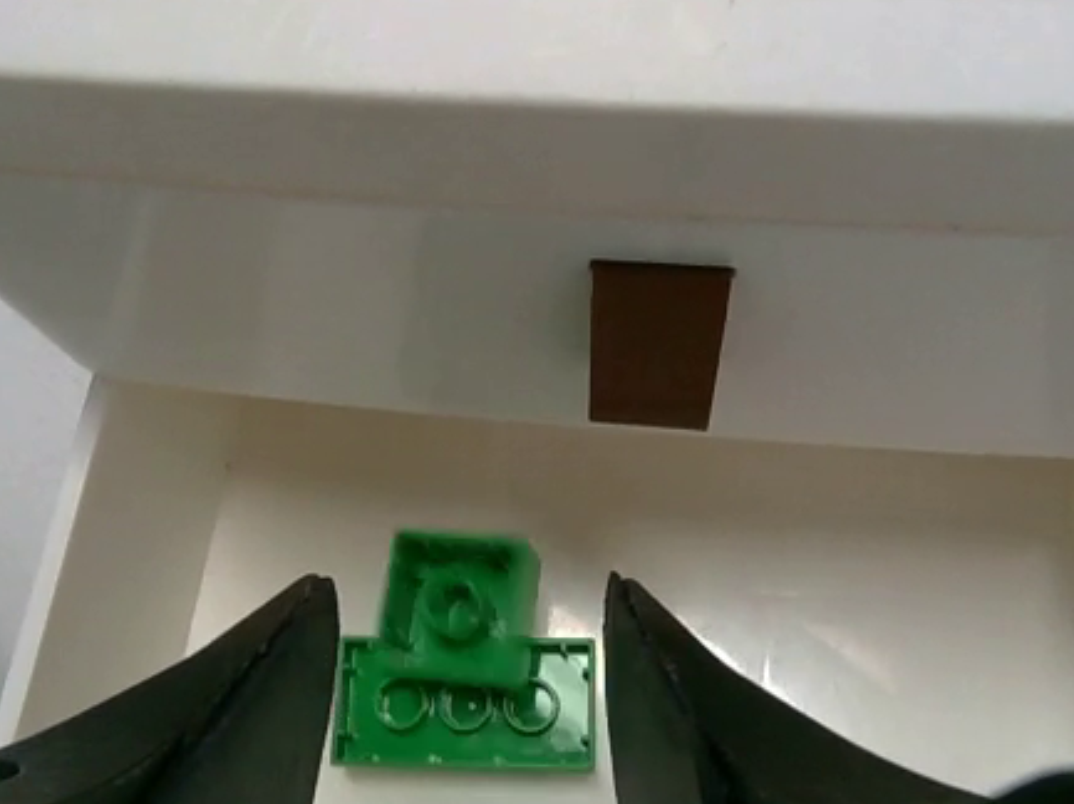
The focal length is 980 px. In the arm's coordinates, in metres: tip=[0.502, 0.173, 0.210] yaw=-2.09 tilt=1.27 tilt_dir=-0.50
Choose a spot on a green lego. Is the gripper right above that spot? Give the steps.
Green lego: at (462, 591)
Going straight down, the gripper lands at: (512, 705)
Error right in the image ≈ -0.012 m
Error up in the image ≈ 0.027 m
Image right, in the arm's axes = (cos(yaw), sin(yaw)) = (cos(-2.09), sin(-2.09)) = (-0.496, -0.868)
Image up, in the arm's axes = (-sin(yaw), cos(yaw)) = (0.868, -0.496)
Move = error right * image right + error up * image up = -0.012 * (-0.496, -0.868) + 0.027 * (0.868, -0.496) = (0.029, -0.003) m
Goal = tip + move = (0.502, 0.173) + (0.029, -0.003) = (0.531, 0.170) m
Distance to move = sqrt(0.029^2 + (-0.003)^2) = 0.029 m
Lined up (within 0.02 m)? 0.029 >= 0.02, so no
